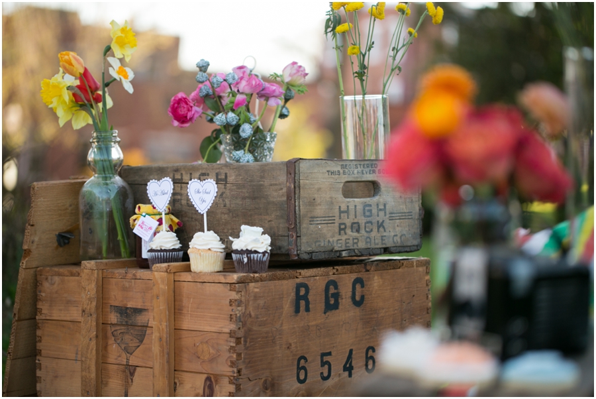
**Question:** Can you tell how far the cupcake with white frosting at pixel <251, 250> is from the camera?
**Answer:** 1.65m

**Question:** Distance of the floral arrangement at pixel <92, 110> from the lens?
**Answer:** 1.92m

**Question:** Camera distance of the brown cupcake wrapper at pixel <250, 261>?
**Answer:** 1.65m

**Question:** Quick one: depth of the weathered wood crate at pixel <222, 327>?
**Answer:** 1.63m

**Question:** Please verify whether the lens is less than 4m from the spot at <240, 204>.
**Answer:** yes

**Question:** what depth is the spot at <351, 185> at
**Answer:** 1.82m

